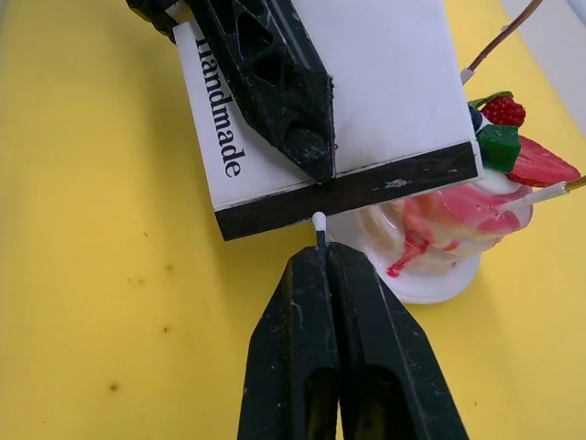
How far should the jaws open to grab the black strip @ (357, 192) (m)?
0.010
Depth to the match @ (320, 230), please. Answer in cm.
10.8
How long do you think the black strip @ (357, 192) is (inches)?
3.3
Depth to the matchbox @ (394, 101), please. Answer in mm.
108
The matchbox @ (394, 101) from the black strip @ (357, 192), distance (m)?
0.030
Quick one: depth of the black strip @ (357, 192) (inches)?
4.3
